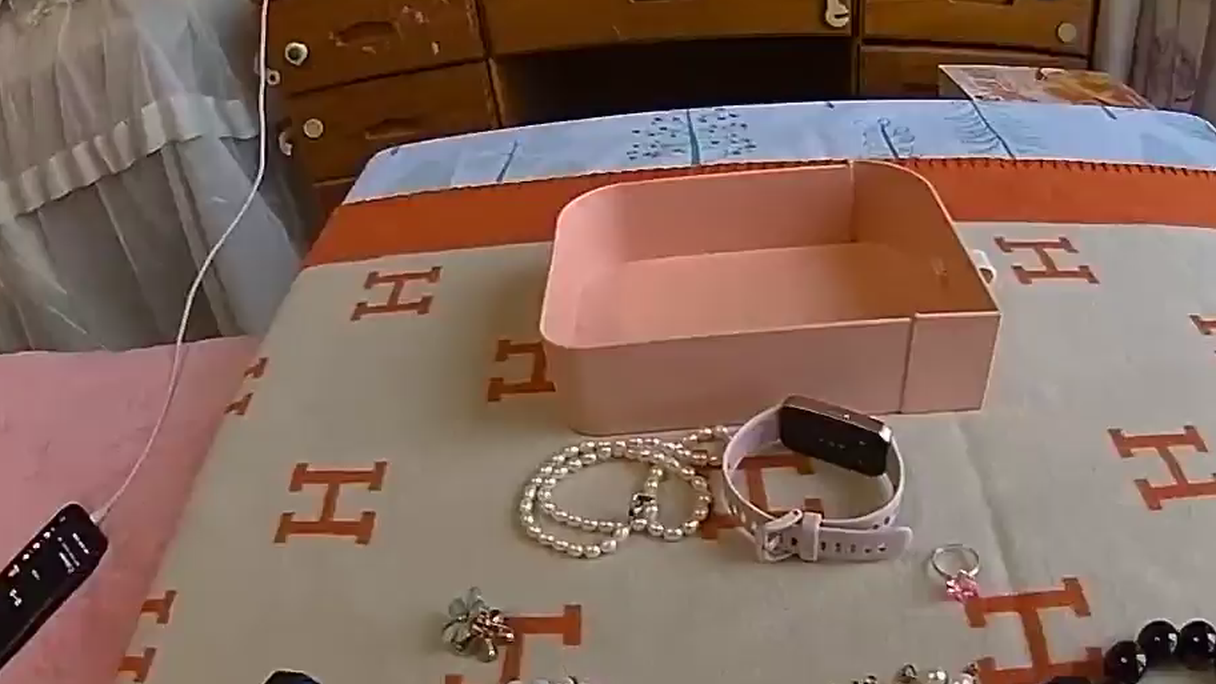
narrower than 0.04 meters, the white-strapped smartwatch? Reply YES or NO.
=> NO
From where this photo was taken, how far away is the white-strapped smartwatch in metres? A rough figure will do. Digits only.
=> 0.30
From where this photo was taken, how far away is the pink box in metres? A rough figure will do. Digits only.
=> 0.39
